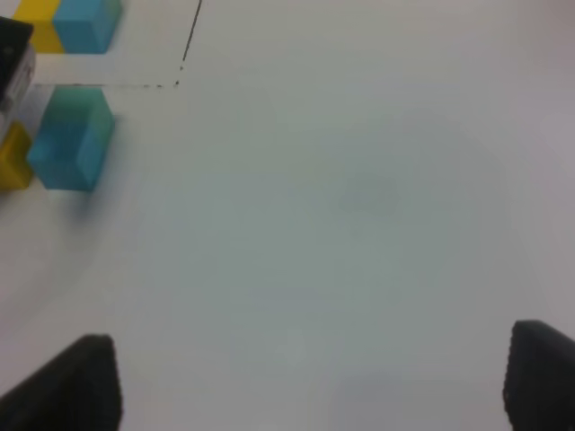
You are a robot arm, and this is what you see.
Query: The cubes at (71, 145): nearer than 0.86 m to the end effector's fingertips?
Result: Yes
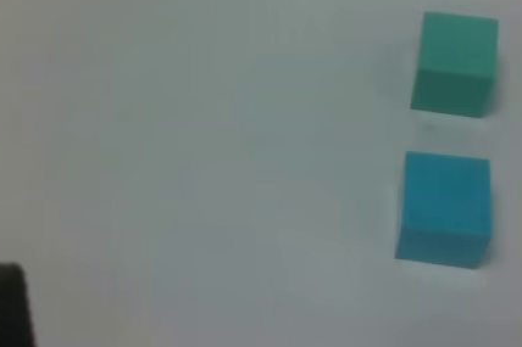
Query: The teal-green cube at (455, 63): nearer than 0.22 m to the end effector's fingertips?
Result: No
